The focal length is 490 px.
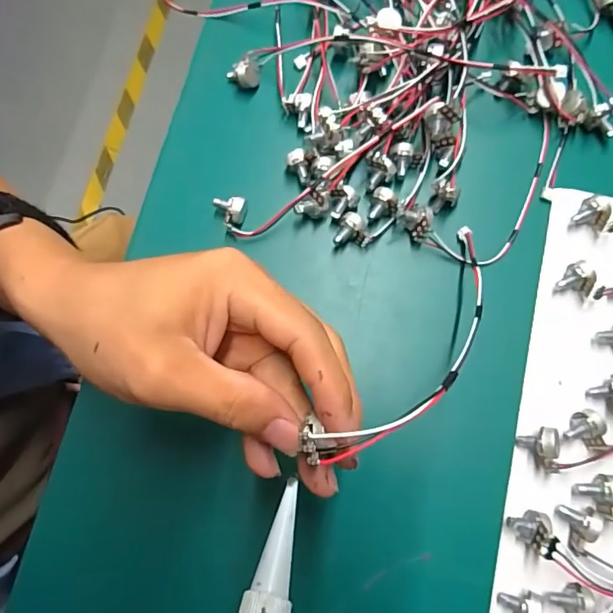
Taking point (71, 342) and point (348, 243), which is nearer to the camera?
point (71, 342)

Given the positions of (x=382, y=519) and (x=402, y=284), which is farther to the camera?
(x=402, y=284)

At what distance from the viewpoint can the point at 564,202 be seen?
30.2cm

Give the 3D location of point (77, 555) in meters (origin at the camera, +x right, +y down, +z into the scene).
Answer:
(-0.118, 0.129, 0.250)

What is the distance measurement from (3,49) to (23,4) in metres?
0.147

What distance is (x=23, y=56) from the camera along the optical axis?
59.67 inches

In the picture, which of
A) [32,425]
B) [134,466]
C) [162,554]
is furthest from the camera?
[32,425]

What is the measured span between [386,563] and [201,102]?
30.8cm

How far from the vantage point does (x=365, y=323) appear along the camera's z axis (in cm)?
29.5

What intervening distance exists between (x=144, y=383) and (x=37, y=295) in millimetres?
62

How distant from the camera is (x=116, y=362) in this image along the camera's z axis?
172 millimetres

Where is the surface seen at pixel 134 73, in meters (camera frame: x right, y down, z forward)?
(-0.405, -0.546, 1.141)

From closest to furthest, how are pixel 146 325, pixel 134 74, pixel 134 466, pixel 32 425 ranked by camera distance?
pixel 146 325 → pixel 134 466 → pixel 32 425 → pixel 134 74

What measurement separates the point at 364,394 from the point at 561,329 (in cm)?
12.3

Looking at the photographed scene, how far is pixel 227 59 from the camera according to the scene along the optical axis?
0.331 meters

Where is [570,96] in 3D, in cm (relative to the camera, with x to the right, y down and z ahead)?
(16.5, -13.1, 30.4)

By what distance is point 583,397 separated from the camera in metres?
0.279

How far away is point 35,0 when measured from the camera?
1469 millimetres

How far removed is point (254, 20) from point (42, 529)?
0.345 m

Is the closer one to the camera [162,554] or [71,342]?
[71,342]

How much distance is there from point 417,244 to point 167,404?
190 mm

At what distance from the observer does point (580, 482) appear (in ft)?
0.869

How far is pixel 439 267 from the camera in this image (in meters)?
0.304
